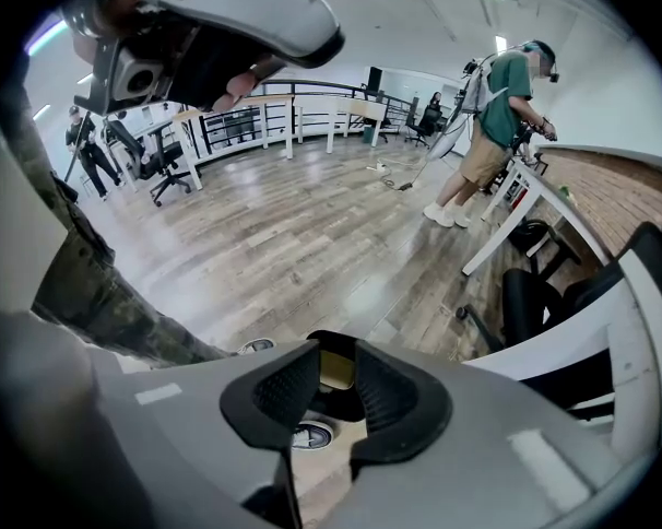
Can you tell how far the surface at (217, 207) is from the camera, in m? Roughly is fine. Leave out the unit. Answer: 1.19
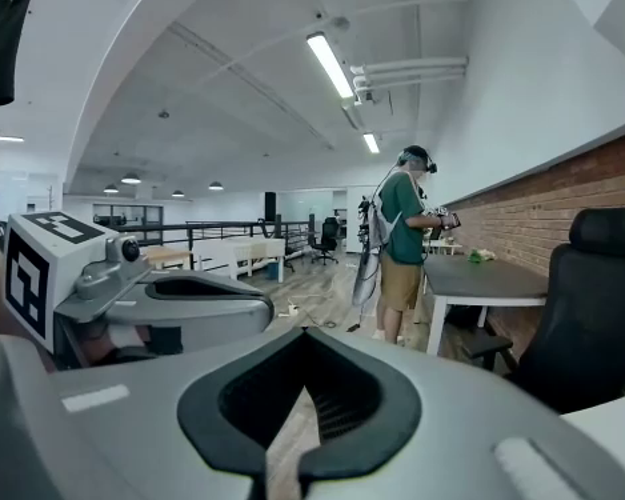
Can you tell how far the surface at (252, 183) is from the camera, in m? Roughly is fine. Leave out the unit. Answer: 5.20
